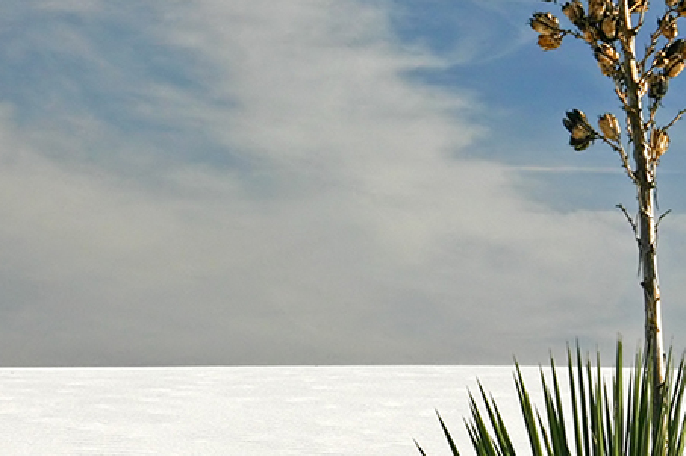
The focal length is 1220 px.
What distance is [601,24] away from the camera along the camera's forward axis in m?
4.61

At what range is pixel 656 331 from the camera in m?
4.65

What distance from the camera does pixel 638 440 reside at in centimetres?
442

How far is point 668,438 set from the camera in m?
4.38

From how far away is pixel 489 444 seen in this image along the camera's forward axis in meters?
4.67

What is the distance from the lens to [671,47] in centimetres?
465

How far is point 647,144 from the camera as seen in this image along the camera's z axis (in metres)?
4.67
